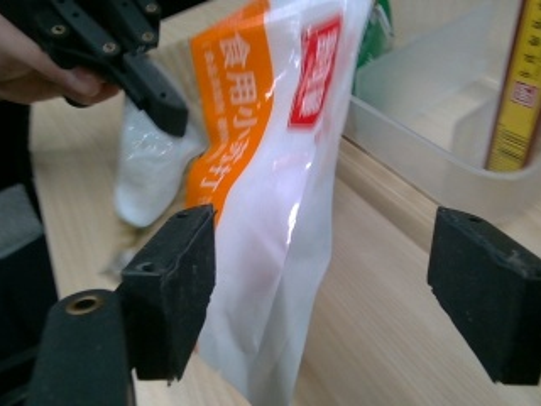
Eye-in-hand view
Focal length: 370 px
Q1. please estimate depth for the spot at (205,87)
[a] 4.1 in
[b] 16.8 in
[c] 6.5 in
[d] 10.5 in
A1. c

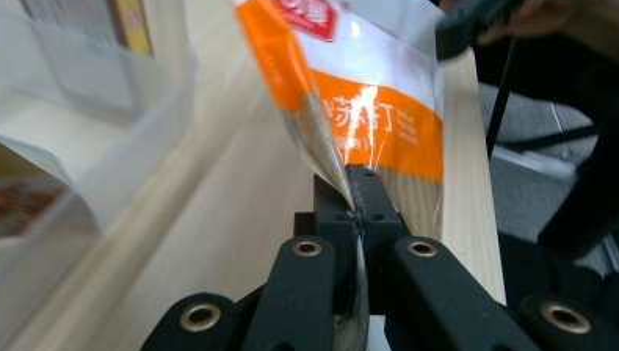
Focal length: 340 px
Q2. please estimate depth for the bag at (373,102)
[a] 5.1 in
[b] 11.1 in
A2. a

